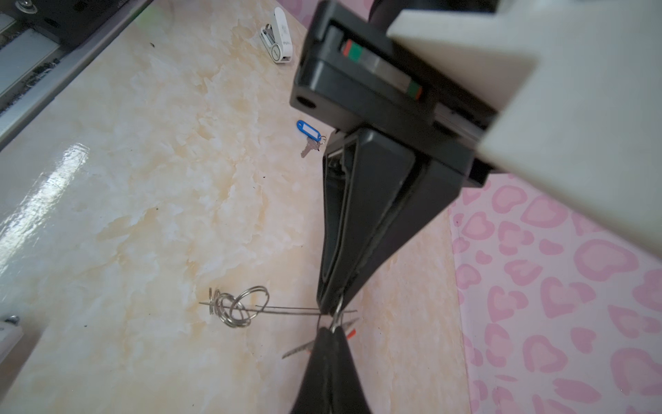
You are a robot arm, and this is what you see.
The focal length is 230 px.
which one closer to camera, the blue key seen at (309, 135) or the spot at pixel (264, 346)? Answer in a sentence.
Pretty sure it's the spot at pixel (264, 346).
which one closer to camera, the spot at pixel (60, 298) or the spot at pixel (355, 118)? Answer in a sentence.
Pretty sure it's the spot at pixel (355, 118).
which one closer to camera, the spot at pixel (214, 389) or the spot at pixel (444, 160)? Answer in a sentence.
Pretty sure it's the spot at pixel (444, 160).
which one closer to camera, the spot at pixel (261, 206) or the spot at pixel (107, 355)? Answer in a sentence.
Pretty sure it's the spot at pixel (107, 355).
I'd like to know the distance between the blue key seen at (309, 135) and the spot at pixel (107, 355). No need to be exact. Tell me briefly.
Estimated: 0.34 metres.
